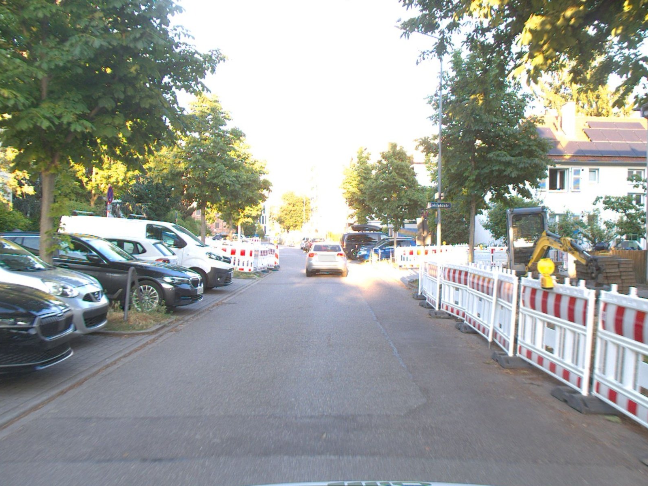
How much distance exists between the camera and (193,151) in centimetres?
2518

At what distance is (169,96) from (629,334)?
1031 cm

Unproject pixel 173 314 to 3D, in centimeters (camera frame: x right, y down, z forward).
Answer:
(-301, 137, 1321)

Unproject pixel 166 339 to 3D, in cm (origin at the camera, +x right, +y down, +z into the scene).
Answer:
(-247, 143, 1033)

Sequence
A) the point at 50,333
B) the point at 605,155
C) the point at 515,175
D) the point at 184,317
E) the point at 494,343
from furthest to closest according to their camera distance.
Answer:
the point at 605,155
the point at 515,175
the point at 184,317
the point at 494,343
the point at 50,333

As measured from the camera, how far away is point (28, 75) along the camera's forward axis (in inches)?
418

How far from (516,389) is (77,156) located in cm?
834

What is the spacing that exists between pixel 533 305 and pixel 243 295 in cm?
1136

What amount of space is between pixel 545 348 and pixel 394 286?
14.9 meters

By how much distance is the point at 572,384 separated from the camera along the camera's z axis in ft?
23.1

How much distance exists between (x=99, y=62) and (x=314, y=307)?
6.84 m

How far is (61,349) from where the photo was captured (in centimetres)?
703

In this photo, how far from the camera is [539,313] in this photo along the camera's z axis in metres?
7.87

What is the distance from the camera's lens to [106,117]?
37.2 feet

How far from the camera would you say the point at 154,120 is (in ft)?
42.2

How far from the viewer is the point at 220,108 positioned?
84.7ft

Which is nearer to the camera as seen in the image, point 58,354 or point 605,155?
point 58,354

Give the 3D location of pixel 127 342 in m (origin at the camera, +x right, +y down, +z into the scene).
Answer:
(-2.91, 1.41, 9.81)

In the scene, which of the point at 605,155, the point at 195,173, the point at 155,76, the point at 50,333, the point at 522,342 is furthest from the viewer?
the point at 605,155

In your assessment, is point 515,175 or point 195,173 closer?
point 515,175

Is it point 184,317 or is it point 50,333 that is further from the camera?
point 184,317

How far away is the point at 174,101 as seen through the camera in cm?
1350

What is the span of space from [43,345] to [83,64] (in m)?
6.39
